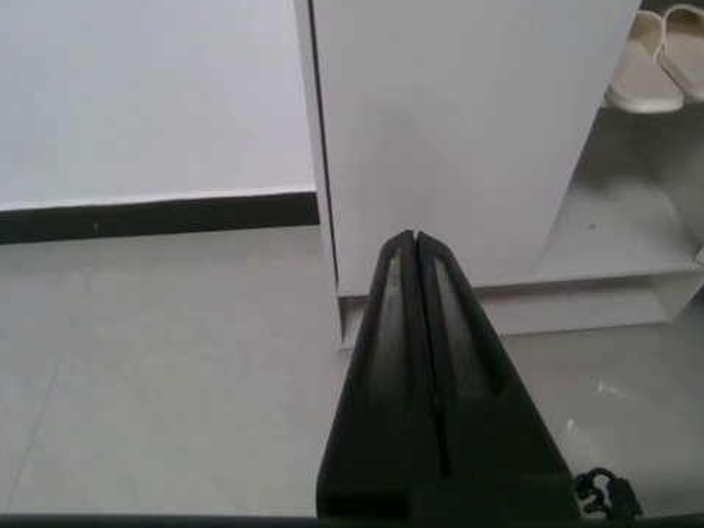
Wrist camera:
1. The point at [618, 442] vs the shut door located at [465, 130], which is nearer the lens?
The shut door located at [465, 130]
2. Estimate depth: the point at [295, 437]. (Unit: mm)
575mm
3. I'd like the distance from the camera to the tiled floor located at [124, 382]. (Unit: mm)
624mm
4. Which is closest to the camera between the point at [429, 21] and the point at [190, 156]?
The point at [429, 21]
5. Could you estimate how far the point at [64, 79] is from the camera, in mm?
588mm
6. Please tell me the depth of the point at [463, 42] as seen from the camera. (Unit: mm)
333mm
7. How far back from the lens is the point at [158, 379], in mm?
625mm
